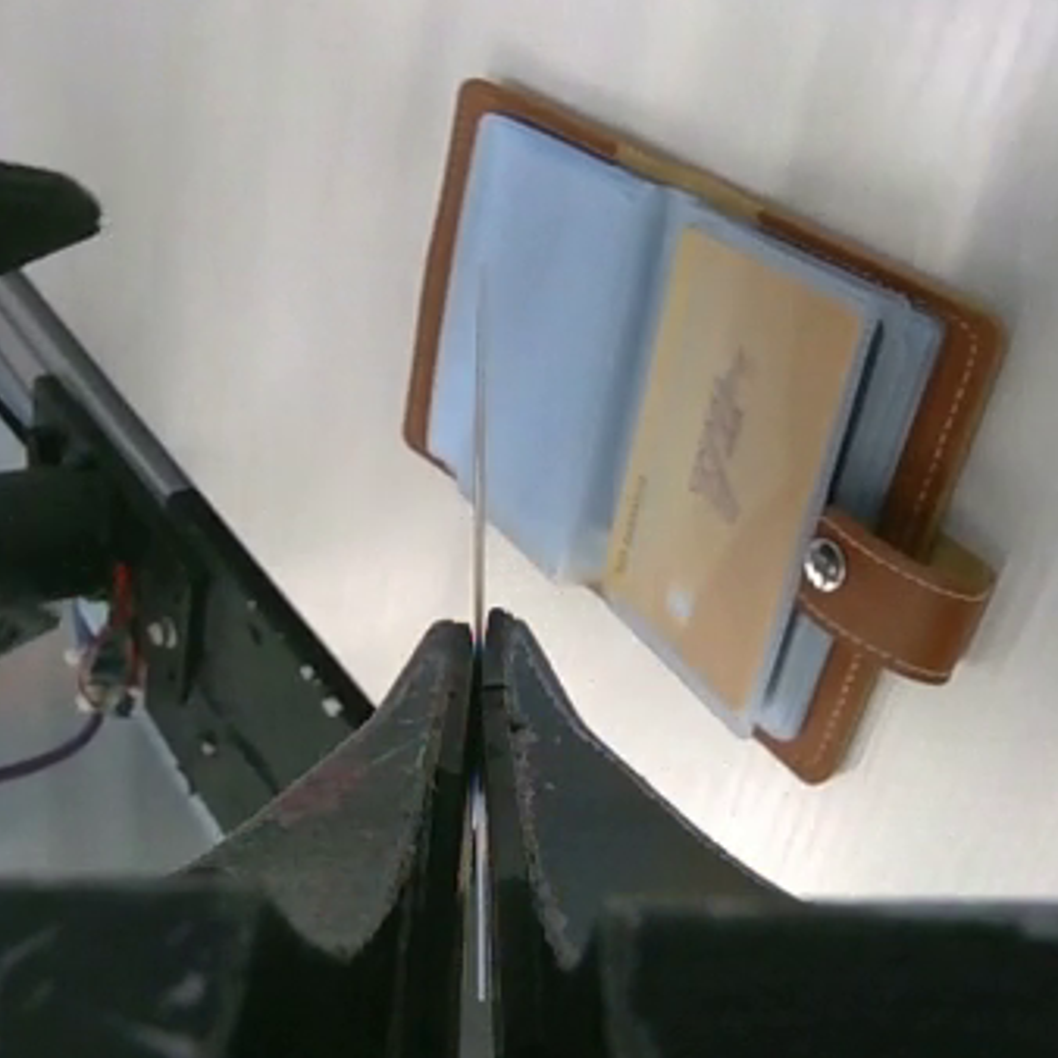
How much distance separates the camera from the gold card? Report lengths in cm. 23.7 centimetres
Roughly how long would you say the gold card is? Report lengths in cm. 8.8 centimetres
